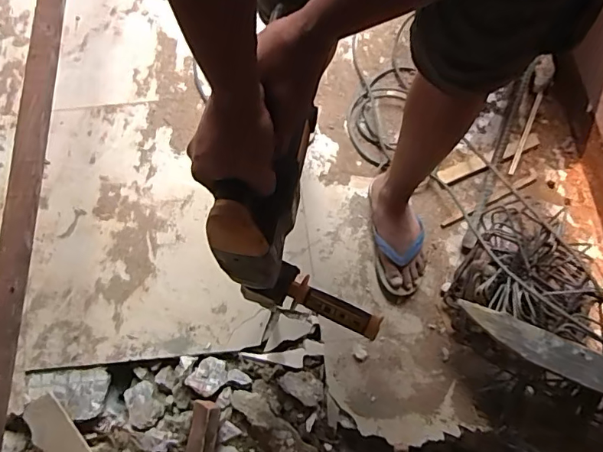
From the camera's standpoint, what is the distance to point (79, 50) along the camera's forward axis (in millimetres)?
1199

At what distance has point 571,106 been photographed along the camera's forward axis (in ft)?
3.906

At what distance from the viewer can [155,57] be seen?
47.73 inches

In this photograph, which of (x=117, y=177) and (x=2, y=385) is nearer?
(x=2, y=385)

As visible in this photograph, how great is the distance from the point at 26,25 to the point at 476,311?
1305mm

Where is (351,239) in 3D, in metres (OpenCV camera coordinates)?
(0.104, 0.031, 1.057)

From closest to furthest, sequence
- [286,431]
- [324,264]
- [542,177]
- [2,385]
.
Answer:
[2,385], [286,431], [324,264], [542,177]

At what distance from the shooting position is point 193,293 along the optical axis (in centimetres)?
99.2

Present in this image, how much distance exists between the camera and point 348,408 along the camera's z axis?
0.930 m

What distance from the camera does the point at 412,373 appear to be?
3.160 feet

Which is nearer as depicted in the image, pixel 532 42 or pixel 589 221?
pixel 532 42

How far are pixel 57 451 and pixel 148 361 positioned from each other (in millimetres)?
250

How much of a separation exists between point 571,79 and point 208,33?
111.4 cm

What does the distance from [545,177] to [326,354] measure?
632 mm

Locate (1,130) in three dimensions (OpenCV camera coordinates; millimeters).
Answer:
(-728, -231, 1103)

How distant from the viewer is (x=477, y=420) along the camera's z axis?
3.087 feet

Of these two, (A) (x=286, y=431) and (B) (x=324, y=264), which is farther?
(B) (x=324, y=264)

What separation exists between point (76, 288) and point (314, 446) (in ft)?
1.948

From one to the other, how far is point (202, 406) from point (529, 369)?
0.621 metres

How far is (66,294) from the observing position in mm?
972

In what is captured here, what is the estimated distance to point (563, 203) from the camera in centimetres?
111.0

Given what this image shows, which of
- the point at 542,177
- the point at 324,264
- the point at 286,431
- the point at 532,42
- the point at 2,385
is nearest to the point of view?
the point at 532,42

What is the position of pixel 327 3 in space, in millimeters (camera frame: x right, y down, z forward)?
(19, -181, 412)
